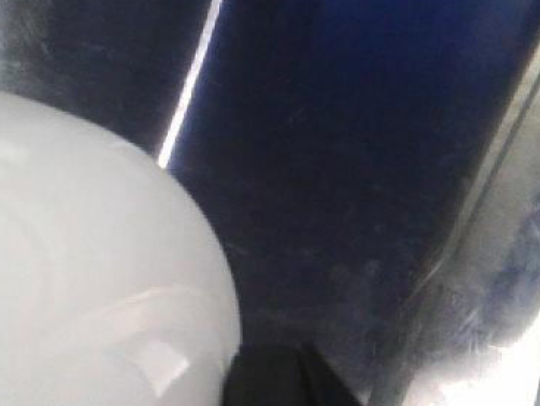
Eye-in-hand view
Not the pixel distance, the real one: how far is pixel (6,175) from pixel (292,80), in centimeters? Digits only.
34.9

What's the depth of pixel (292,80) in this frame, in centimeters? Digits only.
42.7

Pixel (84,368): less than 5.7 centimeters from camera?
No

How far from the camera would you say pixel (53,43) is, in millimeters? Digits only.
418

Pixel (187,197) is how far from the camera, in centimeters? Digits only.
13.4

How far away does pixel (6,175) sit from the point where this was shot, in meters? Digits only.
0.089

